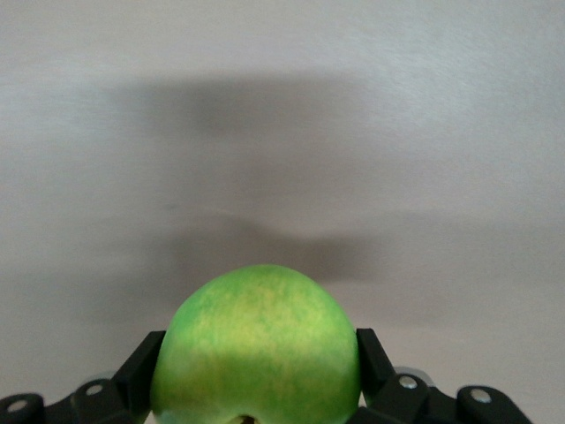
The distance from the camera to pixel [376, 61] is 183 millimeters.
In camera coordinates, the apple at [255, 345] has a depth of 109 millimeters.
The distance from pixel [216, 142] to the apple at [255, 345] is 133 millimeters.
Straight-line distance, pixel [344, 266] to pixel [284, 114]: 103 millimeters.
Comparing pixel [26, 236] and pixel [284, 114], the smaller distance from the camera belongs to pixel [284, 114].
